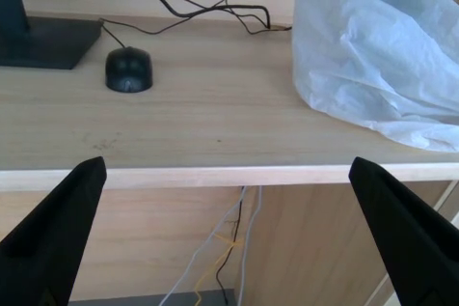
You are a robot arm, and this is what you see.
* **the mouse grip opening:** 1.9 inches
* **est. distance the mouse to the white bag:** 9.9 inches
* **range to the mouse:** 12.9 inches
* **the white bag camera range:** 10.4 inches
